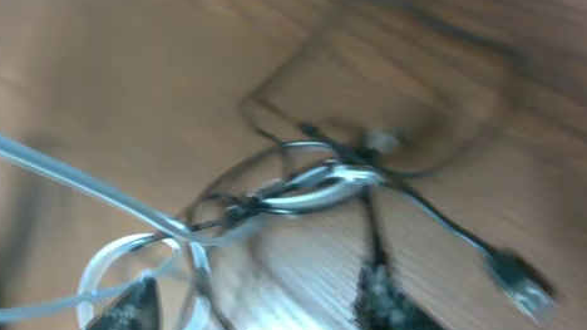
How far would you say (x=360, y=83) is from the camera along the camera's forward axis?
0.272 meters

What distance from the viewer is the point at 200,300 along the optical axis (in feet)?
0.928

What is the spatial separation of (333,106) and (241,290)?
13.8 cm

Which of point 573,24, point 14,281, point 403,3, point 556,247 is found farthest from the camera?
point 14,281

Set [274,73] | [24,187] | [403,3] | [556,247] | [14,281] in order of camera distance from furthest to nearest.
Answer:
[24,187] > [14,281] > [274,73] > [403,3] > [556,247]

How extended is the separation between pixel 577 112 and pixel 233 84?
8.50 inches

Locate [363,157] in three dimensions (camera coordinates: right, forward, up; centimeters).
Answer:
(4.2, 25.9, 0.5)

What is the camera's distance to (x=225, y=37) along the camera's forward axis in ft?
1.098

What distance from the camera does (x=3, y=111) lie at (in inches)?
18.40

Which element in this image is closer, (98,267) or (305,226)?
(305,226)

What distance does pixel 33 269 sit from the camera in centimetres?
37.0

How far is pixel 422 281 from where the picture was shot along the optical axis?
0.747 ft

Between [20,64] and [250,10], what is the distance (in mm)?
340

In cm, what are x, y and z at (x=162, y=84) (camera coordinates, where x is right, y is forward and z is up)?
(-11.7, 35.3, 7.2)

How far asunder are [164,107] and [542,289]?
0.953 feet

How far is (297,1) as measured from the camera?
311 mm

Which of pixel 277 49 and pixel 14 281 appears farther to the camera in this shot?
pixel 14 281

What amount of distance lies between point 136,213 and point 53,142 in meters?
0.163

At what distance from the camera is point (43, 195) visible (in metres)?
0.391

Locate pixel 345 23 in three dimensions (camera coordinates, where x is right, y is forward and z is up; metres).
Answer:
(0.035, 0.289, 0.098)

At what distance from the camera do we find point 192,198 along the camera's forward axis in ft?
1.011

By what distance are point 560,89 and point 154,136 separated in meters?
0.282
